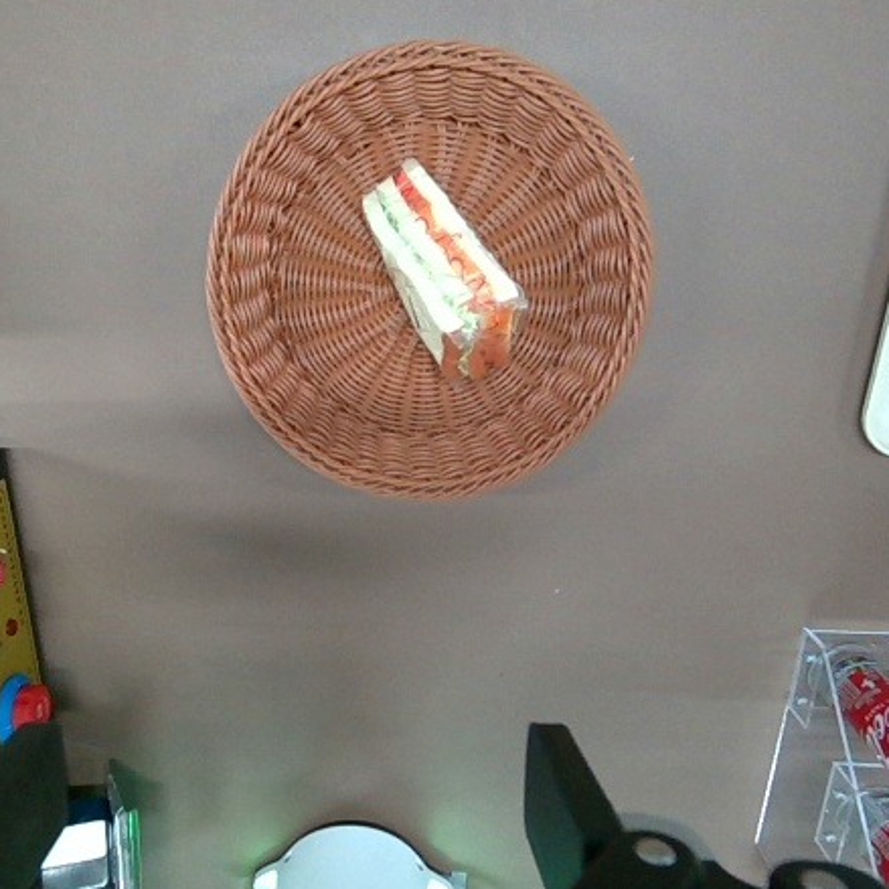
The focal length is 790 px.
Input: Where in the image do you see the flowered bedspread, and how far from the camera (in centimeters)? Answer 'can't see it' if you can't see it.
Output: can't see it
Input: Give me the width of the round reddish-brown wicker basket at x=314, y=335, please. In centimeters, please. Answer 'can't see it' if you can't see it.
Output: 29 centimeters
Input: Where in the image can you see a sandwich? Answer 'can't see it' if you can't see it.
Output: x=438, y=272
